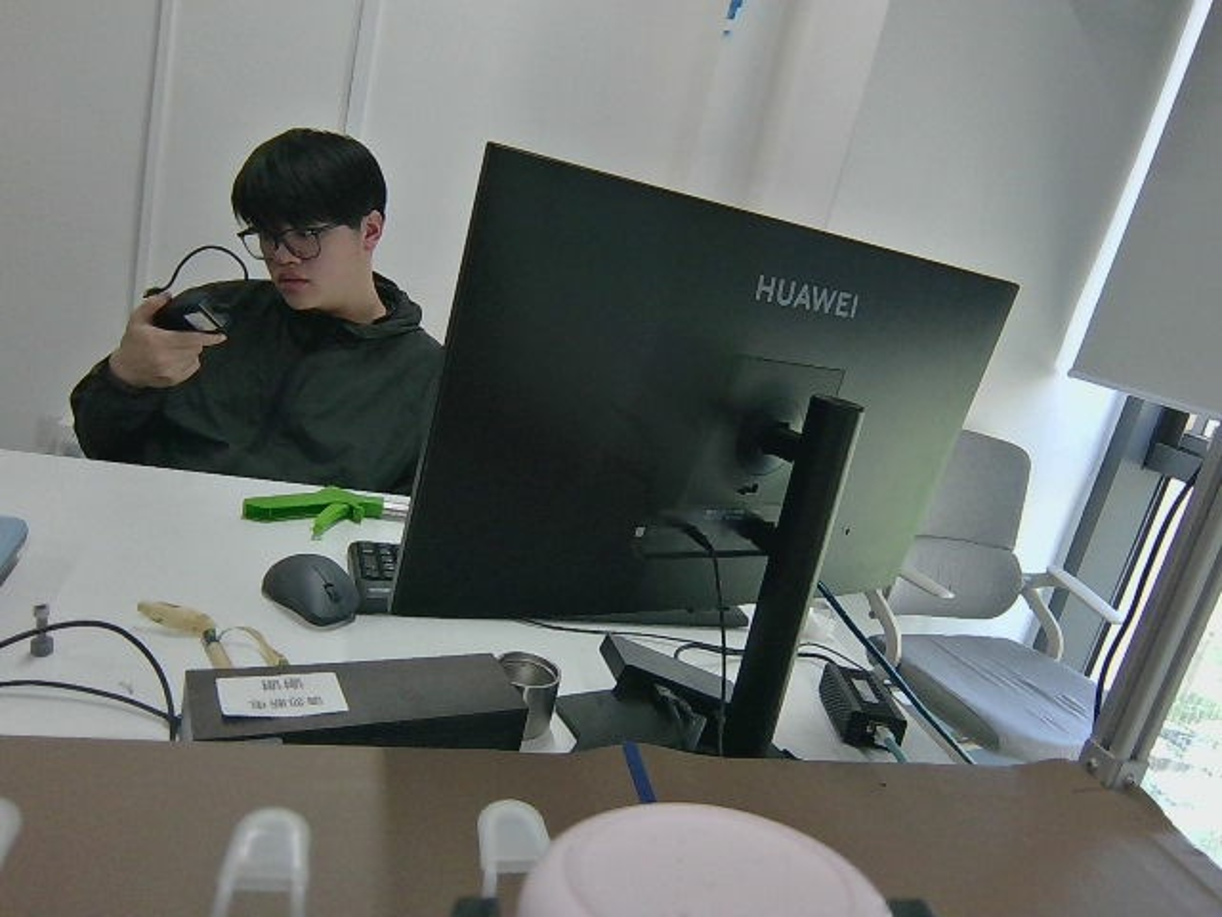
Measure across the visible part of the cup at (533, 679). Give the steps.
Actual size ≈ 6.5 cm
Opposite edges: (525, 653), (549, 727)
Apparent size = √((549 - 525)² + (727 - 653)²) = 78 px
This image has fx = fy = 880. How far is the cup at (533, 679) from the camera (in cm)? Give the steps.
Distance from the camera = focal length × actual size / apparent size = 880 × 6.5 / 78 = 73.3 cm
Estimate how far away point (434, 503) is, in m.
0.578
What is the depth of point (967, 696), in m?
1.669
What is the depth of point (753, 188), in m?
2.095
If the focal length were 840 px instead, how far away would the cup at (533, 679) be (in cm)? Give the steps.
Distance from the camera = focal length × actual size / apparent size = 840 × 6.5 / 78 = 70.0 cm
